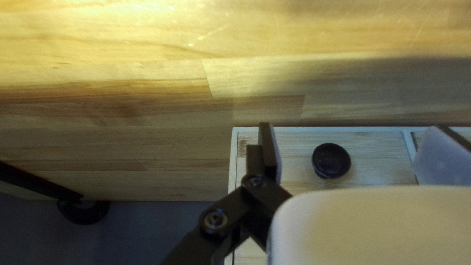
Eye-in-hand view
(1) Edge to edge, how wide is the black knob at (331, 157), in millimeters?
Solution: 31 mm
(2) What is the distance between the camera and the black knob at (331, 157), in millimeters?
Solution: 213 mm
